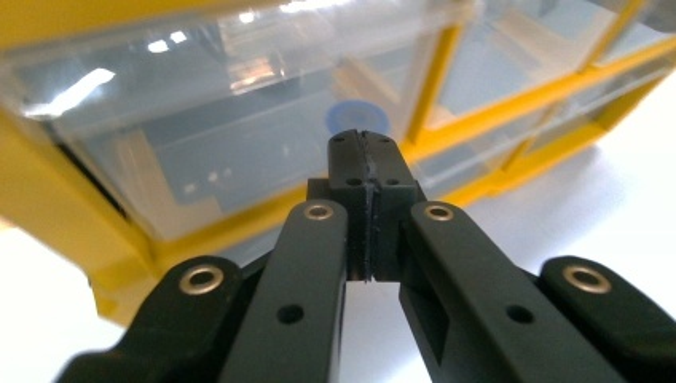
**Question:** I'd like the distance from the camera to point 306,316. Give it in centimeters. Round it. Digits only.
**Answer:** 5

**Question:** point 458,335 further from lens than point 636,71
Return a boolean.
**Answer:** False

**Question:** Compute the depth of point 487,176 in camera coordinates. Give it in centimeters. Round it. Digits only.
**Answer:** 28

**Question:** What's the distance from my viewpoint to point 442,268? Give it in centimeters. Round it. Digits only.
**Answer:** 7

**Question:** What depth does the camera see point 611,324 at? Give it in centimeters. Round it. Digits only.
**Answer:** 5

**Question:** Next, the distance between point 306,316 and point 487,176. Give it in centimeters. Round it. Digits only.
**Answer:** 26

**Question:** Could you estimate how far point 608,128 is from the camera? Give it in centimeters. Round it. Digits only.
**Answer:** 31

